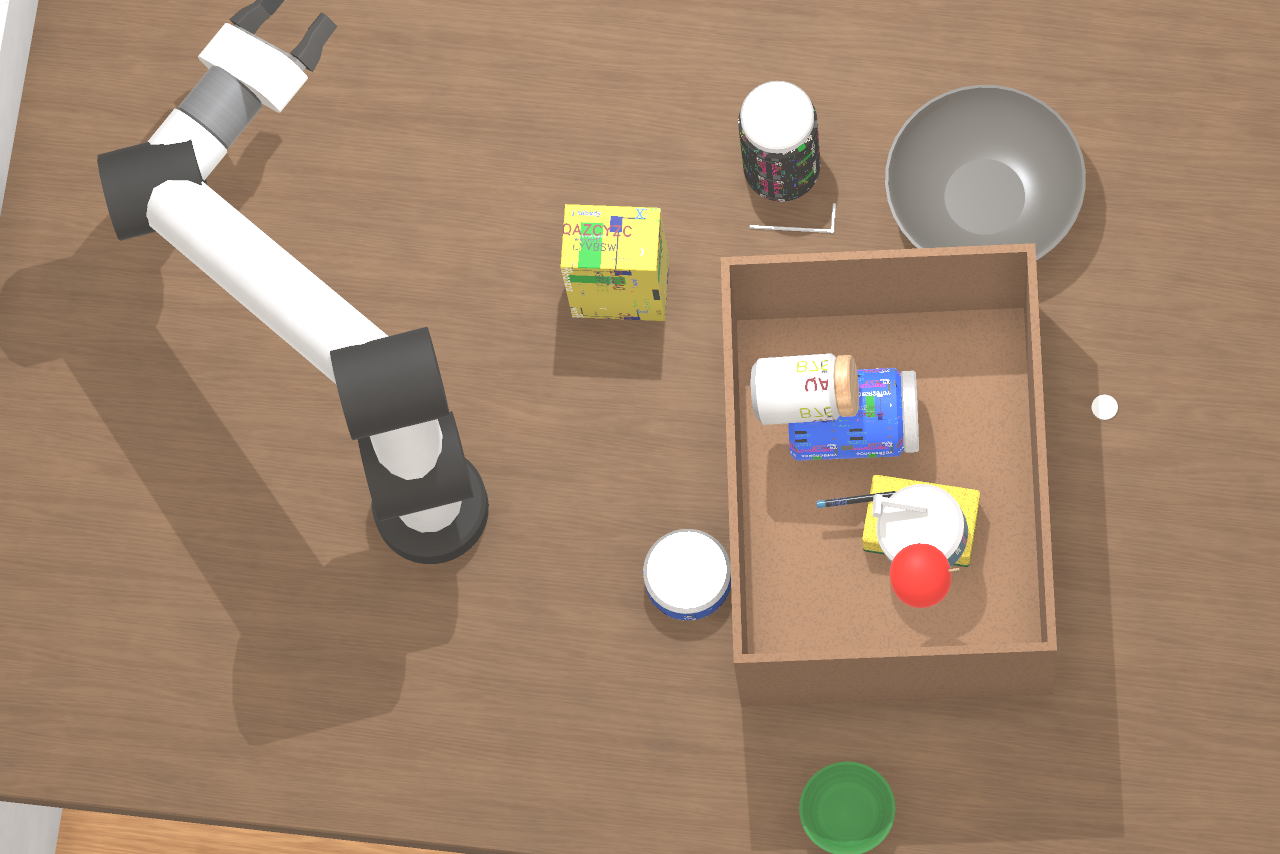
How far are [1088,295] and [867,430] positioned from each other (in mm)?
282

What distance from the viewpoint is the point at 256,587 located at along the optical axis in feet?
14.877

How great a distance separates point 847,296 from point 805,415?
0.166 metres

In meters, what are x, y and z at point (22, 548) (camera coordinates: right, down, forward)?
(-0.608, 0.120, 4.561)

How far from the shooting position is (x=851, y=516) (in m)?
4.515

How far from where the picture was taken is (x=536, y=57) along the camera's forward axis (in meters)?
4.681

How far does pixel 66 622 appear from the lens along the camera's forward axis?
4.536 meters

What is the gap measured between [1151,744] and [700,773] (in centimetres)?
43.3

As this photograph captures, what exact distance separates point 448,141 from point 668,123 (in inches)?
8.75

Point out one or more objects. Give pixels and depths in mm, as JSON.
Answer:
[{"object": "jar", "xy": [779, 141], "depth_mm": 4481}, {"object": "bowl", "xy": [985, 171], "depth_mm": 4611}]

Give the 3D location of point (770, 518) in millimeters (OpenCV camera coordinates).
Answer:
(127, 89, 4520)

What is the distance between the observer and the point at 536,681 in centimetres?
448.9

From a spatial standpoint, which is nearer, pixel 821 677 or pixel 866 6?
pixel 821 677

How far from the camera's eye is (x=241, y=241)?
4.371m

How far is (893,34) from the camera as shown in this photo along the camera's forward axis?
4.664 meters

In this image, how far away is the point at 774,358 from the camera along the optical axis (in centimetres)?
442.7
